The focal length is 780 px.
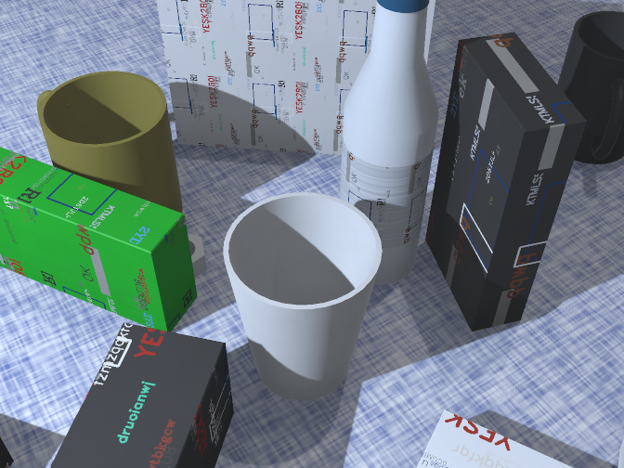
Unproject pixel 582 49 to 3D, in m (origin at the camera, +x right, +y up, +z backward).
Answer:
(0.214, 0.145, -0.606)

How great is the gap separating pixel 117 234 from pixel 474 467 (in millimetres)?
254

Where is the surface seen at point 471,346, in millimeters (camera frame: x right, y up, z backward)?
(110, -78, -532)

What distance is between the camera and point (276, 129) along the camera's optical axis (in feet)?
2.142

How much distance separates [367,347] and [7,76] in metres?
0.444

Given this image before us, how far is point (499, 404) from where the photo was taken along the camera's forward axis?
50.0cm

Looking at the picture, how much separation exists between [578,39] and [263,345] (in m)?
0.358

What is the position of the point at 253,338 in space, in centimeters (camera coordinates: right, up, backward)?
(-3.5, -6.2, -46.5)

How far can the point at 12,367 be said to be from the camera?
1.702 ft

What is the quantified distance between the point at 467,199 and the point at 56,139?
27.3cm

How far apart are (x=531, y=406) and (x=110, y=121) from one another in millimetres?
371

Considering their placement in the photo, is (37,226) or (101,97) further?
(101,97)

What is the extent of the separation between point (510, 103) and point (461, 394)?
19.4 centimetres

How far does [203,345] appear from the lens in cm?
43.8

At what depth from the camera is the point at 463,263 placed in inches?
20.86

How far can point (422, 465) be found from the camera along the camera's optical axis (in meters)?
0.441

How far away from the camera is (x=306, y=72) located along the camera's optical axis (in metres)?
0.609

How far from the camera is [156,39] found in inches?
30.96

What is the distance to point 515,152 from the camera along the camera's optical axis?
1.392 ft
